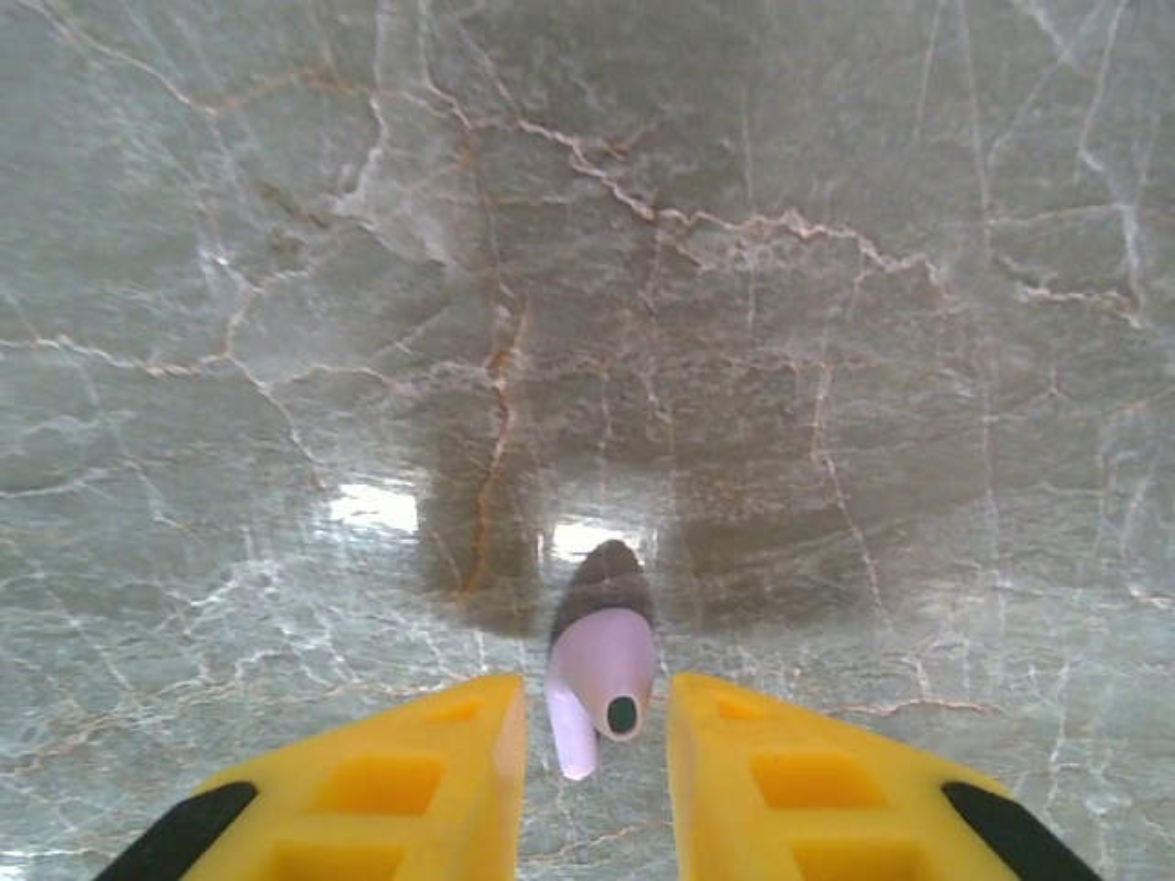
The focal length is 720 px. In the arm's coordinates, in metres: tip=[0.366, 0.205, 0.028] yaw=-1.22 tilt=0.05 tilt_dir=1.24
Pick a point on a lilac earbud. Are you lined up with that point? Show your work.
Lilac earbud: at (603, 676)
Spot straight below the gripper: (597, 704)
Gap right in the picture ≈ 0.001 m
Gap up in the picture ≈ 0.005 m
Picture right, in the arm's axes = (cos(yaw), sin(yaw)) = (cos(-1.22), sin(-1.22)) = (0.344, -0.939)
Picture up, in the arm's axes = (-sin(yaw), cos(yaw)) = (0.939, 0.344)
Move = gap right × picture right + gap up × picture up = 0.001 × (0.344, -0.939) + 0.005 × (0.939, 0.344) = (0.005, 0.001) m
Goal = tip + move = (0.366, 0.205) + (0.005, 0.001) = (0.371, 0.206) m
Length of the move = √(0.005² + 0.001²) = 0.005 m
Lined up (within 0.02 m)? 0.005 < 0.02, so yes
